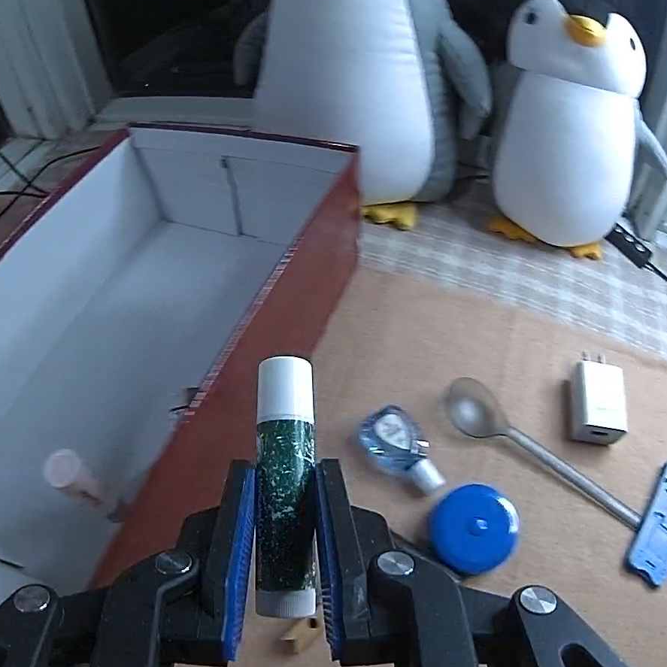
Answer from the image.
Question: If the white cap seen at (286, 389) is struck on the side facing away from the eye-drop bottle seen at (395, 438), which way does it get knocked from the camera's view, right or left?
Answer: right

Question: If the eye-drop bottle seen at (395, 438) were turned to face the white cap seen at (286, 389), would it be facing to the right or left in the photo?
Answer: left

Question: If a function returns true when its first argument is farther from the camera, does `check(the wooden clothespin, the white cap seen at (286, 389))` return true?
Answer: yes

